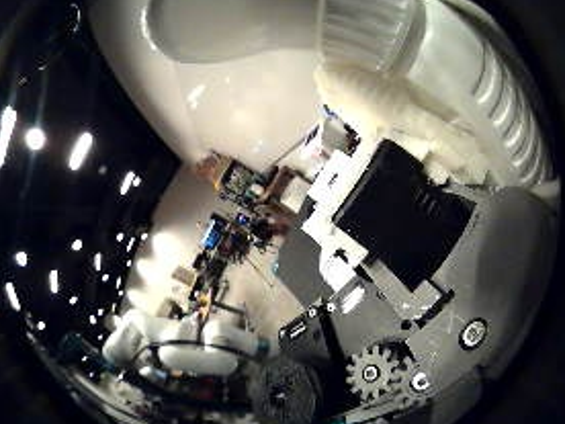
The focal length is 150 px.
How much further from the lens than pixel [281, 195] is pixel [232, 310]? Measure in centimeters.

Approximately 70.7cm

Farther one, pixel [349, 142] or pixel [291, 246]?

Pixel [291, 246]

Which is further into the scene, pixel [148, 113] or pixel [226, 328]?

Pixel [148, 113]

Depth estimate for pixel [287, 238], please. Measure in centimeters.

Approximately 84.1cm

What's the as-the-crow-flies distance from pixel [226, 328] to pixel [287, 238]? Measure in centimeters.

Approximately 53.9cm

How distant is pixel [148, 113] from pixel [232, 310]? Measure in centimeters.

Approximately 444.1cm

